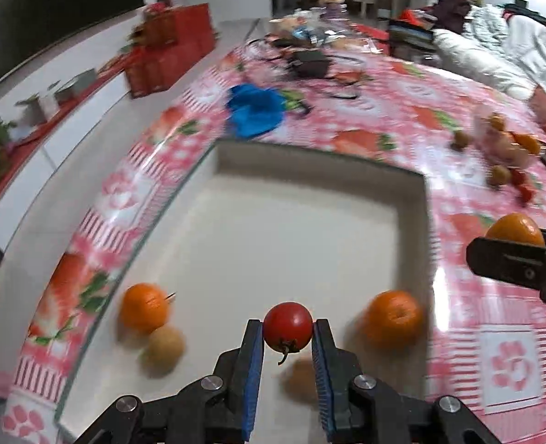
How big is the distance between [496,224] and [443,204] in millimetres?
148

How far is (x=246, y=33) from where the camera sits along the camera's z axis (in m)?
2.95

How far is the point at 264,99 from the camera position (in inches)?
13.79

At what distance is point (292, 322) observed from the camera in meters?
0.10

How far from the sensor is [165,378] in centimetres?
15.5

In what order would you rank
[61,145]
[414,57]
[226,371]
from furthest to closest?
[61,145] > [414,57] > [226,371]

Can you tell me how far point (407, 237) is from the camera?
21.8 centimetres

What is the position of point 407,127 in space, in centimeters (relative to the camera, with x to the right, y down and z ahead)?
(18.0, -13.4, 34.1)

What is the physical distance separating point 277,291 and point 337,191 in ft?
0.37

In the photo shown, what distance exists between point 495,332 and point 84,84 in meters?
2.14

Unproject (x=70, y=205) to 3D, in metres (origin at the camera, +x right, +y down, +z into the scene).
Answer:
(-0.960, -0.112, 1.096)

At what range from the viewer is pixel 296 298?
190 millimetres

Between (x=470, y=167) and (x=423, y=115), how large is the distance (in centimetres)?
12.5

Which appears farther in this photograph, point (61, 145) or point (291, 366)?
point (61, 145)

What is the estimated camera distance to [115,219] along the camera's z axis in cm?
24.0

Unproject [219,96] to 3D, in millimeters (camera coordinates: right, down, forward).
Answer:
(-86, -201, 416)

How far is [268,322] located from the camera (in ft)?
0.36

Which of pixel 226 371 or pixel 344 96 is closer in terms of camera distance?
pixel 226 371

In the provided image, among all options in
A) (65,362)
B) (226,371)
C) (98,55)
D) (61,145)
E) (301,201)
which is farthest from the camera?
(98,55)

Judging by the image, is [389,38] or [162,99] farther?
[162,99]

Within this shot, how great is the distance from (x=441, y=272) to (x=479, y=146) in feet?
0.81

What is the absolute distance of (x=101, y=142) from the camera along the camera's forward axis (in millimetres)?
1425

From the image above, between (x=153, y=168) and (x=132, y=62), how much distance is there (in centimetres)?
202.3
